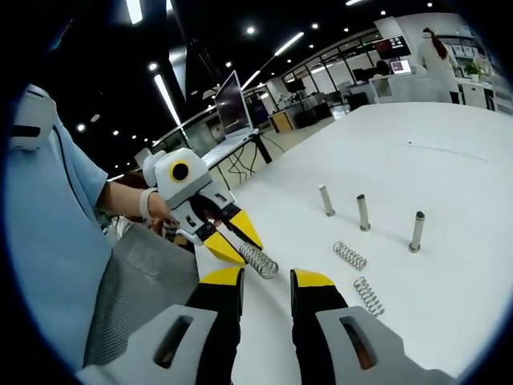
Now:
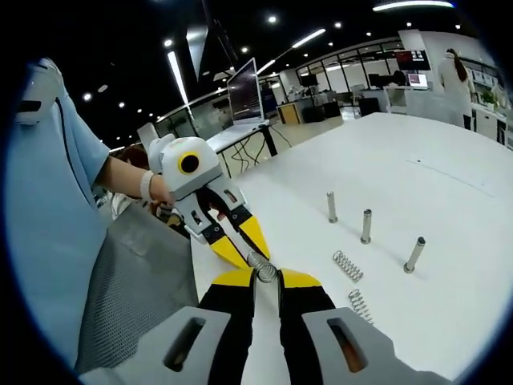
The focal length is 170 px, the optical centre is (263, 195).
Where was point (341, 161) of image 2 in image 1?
[333, 157]
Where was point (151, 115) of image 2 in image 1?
[146, 140]
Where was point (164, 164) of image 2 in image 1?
[157, 176]
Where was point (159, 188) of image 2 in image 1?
[156, 205]
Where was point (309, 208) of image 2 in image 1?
[305, 207]
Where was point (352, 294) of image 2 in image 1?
[357, 283]
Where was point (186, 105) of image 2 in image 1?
[179, 126]
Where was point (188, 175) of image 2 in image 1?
[180, 182]
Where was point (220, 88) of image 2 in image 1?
[210, 106]
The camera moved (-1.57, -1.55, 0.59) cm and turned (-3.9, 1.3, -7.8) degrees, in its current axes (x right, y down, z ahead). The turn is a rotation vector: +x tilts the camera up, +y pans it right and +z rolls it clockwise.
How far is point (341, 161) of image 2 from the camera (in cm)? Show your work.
In image 1: (333, 157)
Lens distortion: too large to triangulate
Depth ≈ 44.8 cm
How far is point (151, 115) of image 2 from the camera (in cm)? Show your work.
In image 1: (146, 140)
Lens distortion: too large to triangulate
Depth ≈ 424.2 cm
